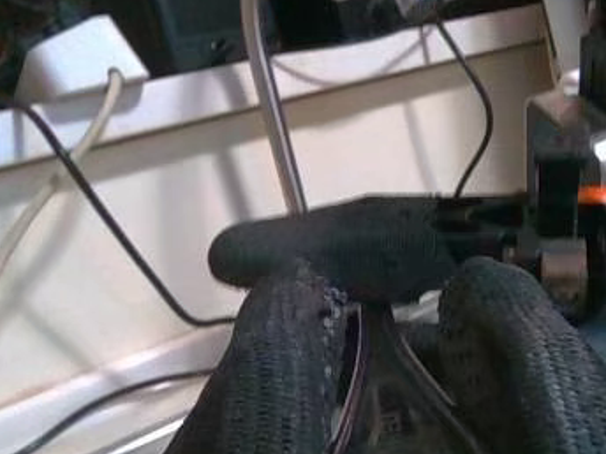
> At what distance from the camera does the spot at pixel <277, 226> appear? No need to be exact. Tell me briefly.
17 centimeters or so.
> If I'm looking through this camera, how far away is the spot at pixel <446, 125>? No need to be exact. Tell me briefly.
About 72 centimeters.
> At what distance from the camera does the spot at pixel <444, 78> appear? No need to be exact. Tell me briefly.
I'd estimate 71 centimeters.
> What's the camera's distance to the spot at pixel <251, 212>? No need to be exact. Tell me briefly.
The depth is 62 centimeters.
